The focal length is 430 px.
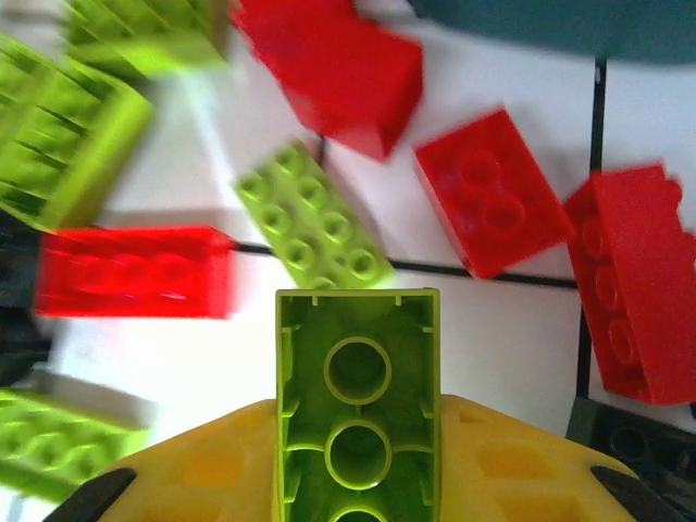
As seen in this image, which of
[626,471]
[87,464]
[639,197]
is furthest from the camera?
[87,464]

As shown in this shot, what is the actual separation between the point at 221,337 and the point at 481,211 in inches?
4.09

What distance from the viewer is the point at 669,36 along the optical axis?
128 mm

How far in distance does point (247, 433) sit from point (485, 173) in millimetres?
103

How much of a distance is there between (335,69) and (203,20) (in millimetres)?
63

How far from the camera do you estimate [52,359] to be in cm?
17.3

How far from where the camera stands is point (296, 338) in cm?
9.5

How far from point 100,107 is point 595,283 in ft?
0.621

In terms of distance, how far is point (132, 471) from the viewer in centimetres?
6.3

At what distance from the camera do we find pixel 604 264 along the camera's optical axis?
0.124m

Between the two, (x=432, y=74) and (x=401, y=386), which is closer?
(x=401, y=386)

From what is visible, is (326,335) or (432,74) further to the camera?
(432,74)

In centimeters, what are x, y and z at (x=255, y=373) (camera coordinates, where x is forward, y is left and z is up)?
(15.8, 3.4, -4.0)

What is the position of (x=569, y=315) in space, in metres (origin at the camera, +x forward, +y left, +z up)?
(0.143, -0.074, -0.017)

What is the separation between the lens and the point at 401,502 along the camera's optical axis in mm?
88

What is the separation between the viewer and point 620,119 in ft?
0.495

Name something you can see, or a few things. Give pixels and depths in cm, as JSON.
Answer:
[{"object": "lime brick", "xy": [358, 381], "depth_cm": 9.4}]

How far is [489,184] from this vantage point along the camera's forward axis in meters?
0.133
